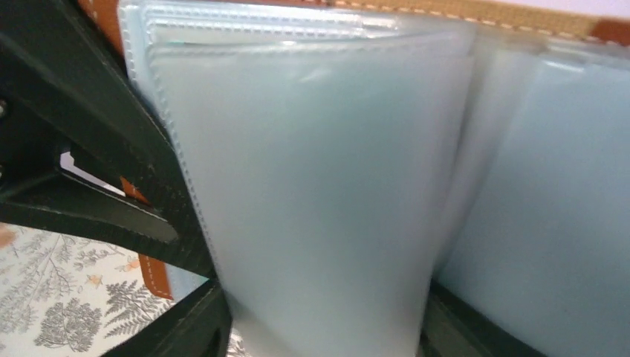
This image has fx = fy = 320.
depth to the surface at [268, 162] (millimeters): 62
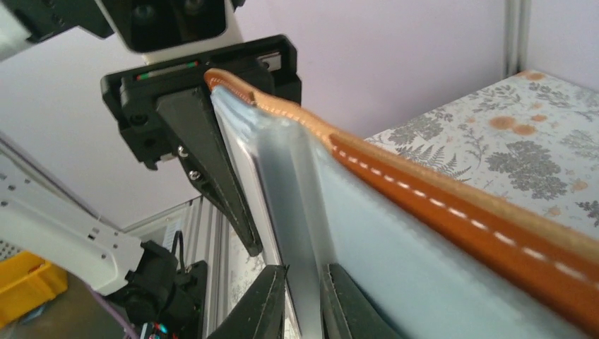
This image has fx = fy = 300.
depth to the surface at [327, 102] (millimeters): 650
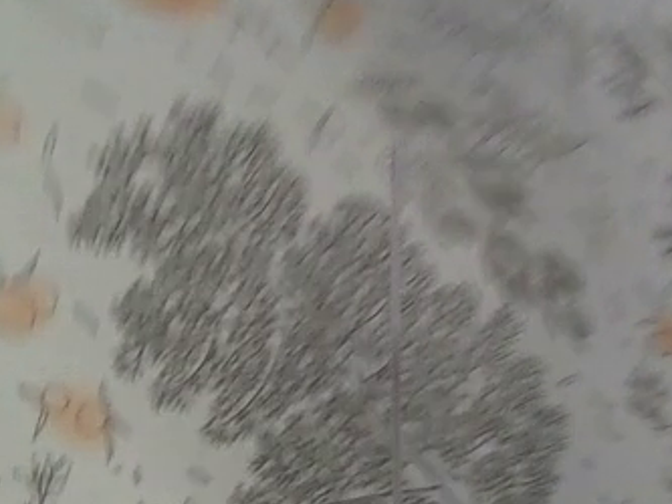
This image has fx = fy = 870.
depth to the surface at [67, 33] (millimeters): 217
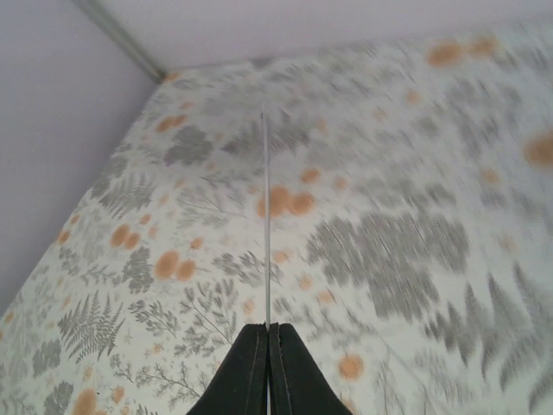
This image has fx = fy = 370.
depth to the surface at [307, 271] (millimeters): 381
